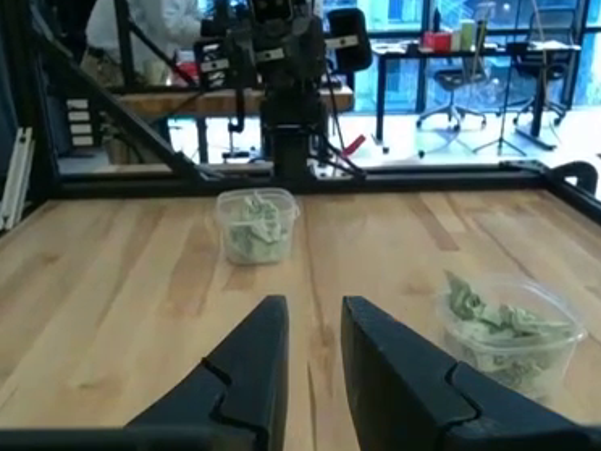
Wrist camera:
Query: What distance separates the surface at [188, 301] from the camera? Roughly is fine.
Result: Roughly 19 in
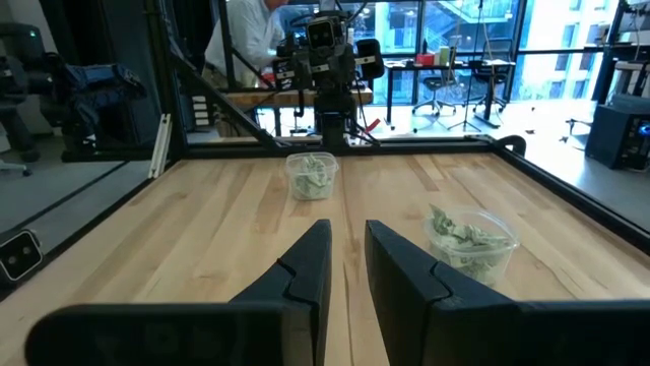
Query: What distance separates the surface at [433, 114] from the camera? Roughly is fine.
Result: Roughly 163 in
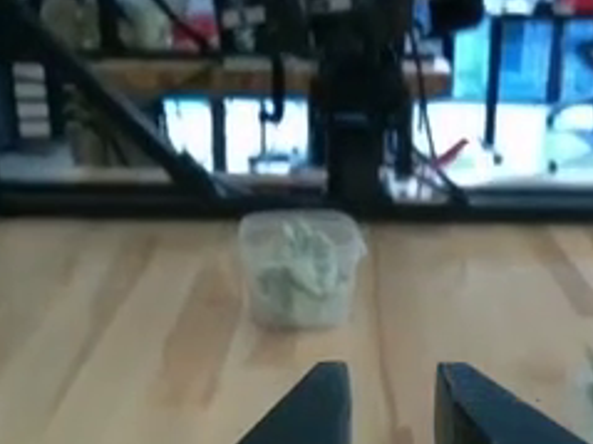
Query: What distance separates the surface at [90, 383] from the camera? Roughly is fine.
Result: Roughly 19 in
